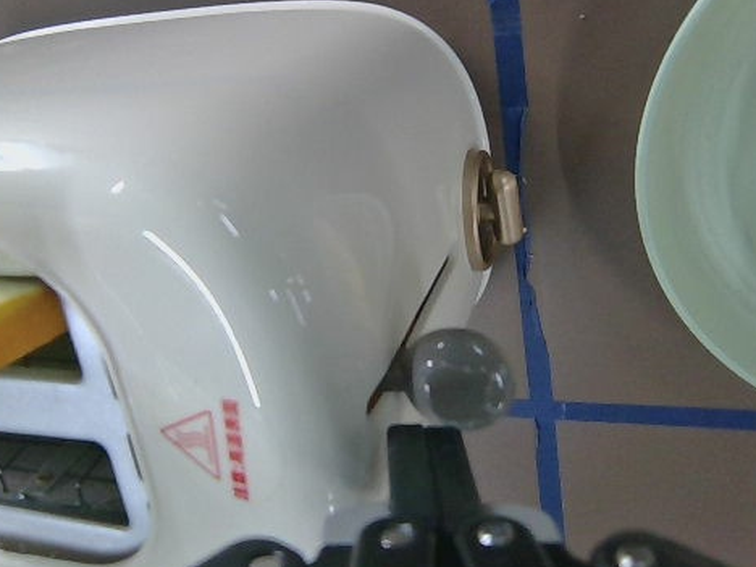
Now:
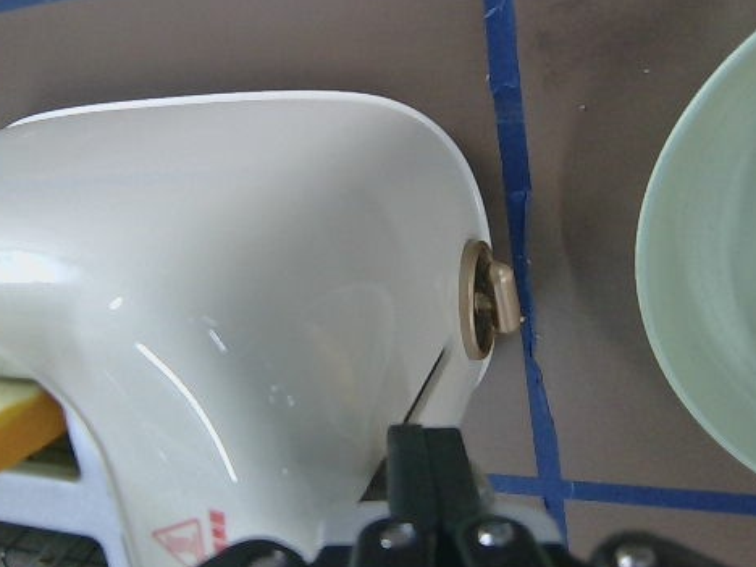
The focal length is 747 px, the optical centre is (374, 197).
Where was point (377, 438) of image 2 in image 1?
[386, 335]
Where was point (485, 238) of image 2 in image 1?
[486, 148]
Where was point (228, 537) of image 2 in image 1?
[241, 431]
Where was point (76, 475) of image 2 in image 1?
[78, 376]
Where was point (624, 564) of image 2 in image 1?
on the gripper
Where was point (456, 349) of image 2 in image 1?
[459, 258]
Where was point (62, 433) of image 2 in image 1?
[63, 331]
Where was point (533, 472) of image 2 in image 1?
[525, 394]
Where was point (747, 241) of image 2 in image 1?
[745, 152]
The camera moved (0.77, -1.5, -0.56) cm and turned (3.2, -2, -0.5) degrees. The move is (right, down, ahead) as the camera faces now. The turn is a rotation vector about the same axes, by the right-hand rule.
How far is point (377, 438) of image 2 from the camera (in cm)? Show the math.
Same point in image 1: (386, 335)
Lens distortion: small
With the camera's turn undone = (386, 335) rotated by (-3.2, 2, 0.5) degrees = (411, 379)
Shift in y = 379 - 438 = -59 px
Pixels from centre = 379 - 197 = 182 px
Depth = (focal length · move down - pixels from centre · move ahead) / shift = (747 · (-1.5) - 182 · (-0.56)) / (-59) = (-1120.5 - (-101.92)) / (-59) = -1018.58 / (-59) = 17.3 cm
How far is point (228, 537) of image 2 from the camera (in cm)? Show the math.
Same point in image 1: (241, 431)
Lens distortion: small
With the camera's turn undone = (241, 431) rotated by (-3.2, 2, 0.5) degrees = (263, 475)
Shift in y = 475 - 537 = -62 px
Pixels from centre = 475 - 197 = 278 px
Depth = (focal length · move down - pixels from centre · move ahead) / shift = (747 · (-1.5) - 278 · (-0.56)) / (-62) = (-1120.5 - (-155.68)) / (-62) = -964.82 / (-62) = 15.6 cm
